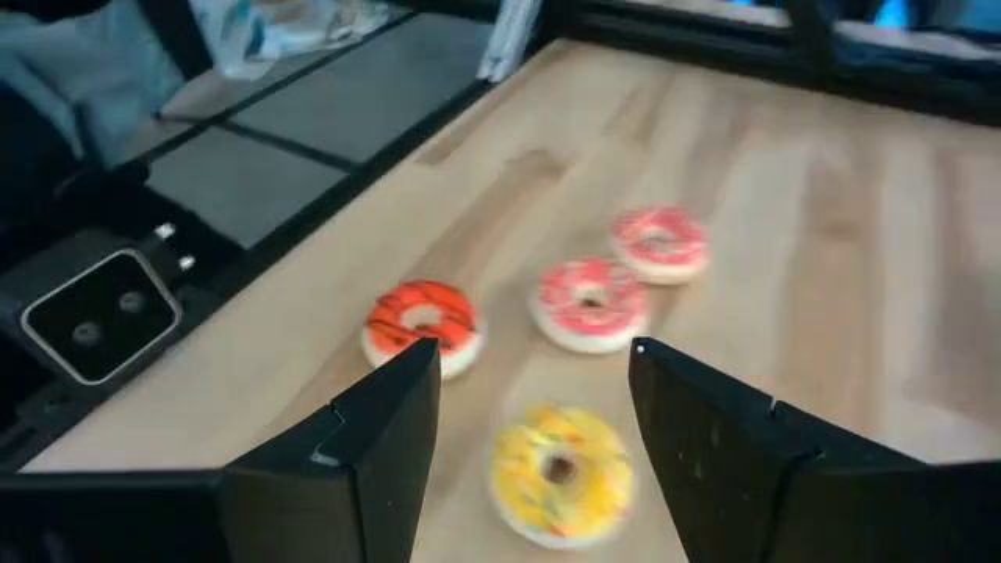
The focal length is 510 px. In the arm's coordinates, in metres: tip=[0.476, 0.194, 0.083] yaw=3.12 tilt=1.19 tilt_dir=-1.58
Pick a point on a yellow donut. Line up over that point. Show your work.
Yellow donut: pixel (565, 468)
Spot straight below the gripper: (540, 510)
Gap right in the picture ~ 0.010 m
Gap up in the picture ~ 0.015 m
Picture right, in the arm's axes = (cos(yaw), sin(yaw)) = (cos(3.12), sin(3.12)) = (-1.000, 0.022)
Picture up, in the arm's axes = (-sin(yaw), cos(yaw)) = (-0.022, -1.000)
Move = gap right * picture right + gap up * picture up = 0.010 * (-1.000, 0.022) + 0.015 * (-0.022, -1.000) = (-0.010, -0.015) m
Target = tip + move = (0.476, 0.194) + (-0.010, -0.015) = (0.466, 0.179) m
Length of the move = sqrt((-0.010)**2 + (-0.015)**2) = 0.018 m
Lined up before moving (within 0.02 m)? 0.018 < 0.02, so yes
